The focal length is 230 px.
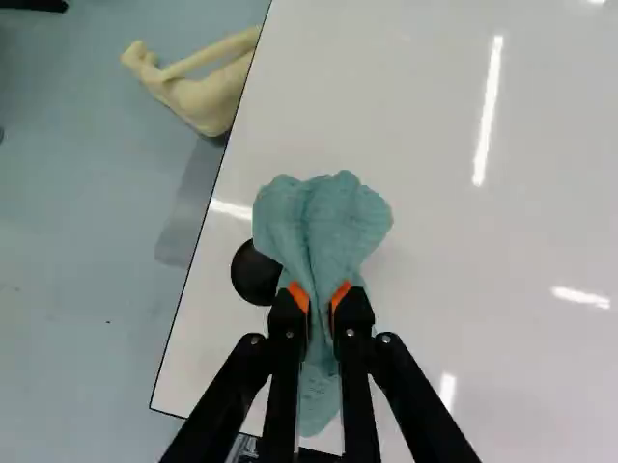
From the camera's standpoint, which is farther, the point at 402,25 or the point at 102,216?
the point at 102,216

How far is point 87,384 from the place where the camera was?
0.972 meters

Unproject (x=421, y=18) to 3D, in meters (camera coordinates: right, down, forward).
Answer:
(0.165, -0.354, 0.358)

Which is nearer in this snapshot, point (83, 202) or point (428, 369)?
point (428, 369)

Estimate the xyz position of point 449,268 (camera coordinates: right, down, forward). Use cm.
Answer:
(16.6, 3.5, 29.0)

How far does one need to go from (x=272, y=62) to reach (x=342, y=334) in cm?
39.6

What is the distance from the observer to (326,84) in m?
0.338

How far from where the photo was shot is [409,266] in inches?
11.44

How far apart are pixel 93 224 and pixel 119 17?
1.280 m

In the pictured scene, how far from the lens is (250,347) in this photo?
0.391 ft

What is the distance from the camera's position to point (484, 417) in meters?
0.252

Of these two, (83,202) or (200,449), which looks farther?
(83,202)

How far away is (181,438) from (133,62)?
64.40 inches

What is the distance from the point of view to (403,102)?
0.333 meters

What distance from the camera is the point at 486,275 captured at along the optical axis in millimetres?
288

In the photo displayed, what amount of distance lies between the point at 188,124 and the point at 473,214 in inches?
52.94

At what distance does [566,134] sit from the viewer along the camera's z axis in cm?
32.2

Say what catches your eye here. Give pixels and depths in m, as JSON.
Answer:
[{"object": "round black disc", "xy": [254, 274], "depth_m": 0.283}, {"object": "glossy white tabletop", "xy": [444, 288], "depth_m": 0.284}]
